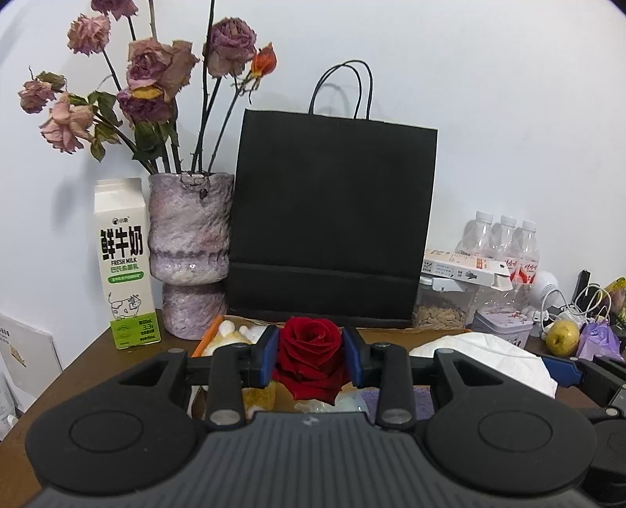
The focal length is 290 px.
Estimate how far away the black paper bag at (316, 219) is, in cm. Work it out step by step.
Physical span ≈ 24.8 cm
Edge pixels: (232, 212), (427, 230)
Span in the image = √((427 − 232)² + (230 − 212)²) = 196 px
Depth = focal length × physical span / span in the image = 290 × 24.8 / 196 = 36.7 cm
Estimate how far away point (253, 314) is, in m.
0.380
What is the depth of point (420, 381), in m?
0.098
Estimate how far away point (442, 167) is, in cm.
44.7
